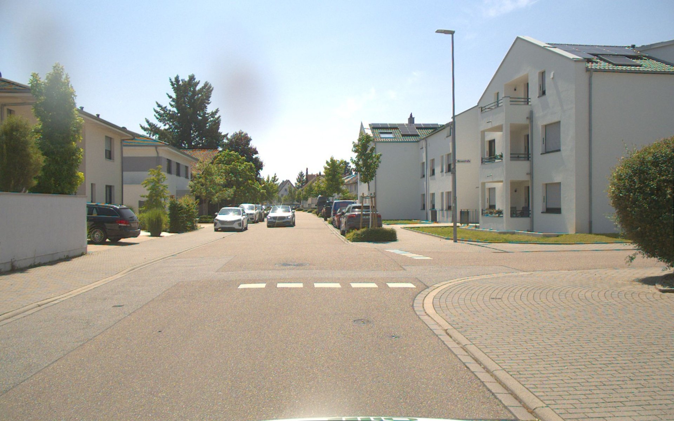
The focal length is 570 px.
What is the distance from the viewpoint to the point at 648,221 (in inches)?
416

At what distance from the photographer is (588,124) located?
2630 centimetres

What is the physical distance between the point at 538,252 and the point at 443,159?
29609mm

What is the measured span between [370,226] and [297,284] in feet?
49.1

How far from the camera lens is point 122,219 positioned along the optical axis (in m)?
22.8

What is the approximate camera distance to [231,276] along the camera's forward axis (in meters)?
11.7

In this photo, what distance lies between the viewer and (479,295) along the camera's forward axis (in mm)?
9509

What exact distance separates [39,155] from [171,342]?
12715 mm

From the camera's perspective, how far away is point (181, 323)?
7.34m

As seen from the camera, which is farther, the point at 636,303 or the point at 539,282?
the point at 539,282

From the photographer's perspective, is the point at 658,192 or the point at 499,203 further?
the point at 499,203

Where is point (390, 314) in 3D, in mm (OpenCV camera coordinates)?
(679, 1441, 7953)

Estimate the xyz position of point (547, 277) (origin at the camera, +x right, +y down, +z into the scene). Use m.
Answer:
(4.21, 1.38, 11.67)

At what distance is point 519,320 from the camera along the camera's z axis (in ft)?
24.5

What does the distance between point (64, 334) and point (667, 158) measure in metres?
10.4

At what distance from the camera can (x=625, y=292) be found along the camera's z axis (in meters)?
9.32

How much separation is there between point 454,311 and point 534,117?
2402 centimetres

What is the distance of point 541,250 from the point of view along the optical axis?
61.1 ft

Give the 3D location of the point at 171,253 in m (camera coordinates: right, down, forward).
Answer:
(-5.71, 1.46, 18.94)

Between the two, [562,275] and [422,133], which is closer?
[562,275]

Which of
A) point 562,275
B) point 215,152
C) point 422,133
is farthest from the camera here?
point 215,152

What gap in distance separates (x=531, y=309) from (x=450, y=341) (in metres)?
2.07

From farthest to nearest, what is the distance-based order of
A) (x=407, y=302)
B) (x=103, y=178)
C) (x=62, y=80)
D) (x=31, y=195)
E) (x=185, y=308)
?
(x=103, y=178), (x=62, y=80), (x=31, y=195), (x=407, y=302), (x=185, y=308)
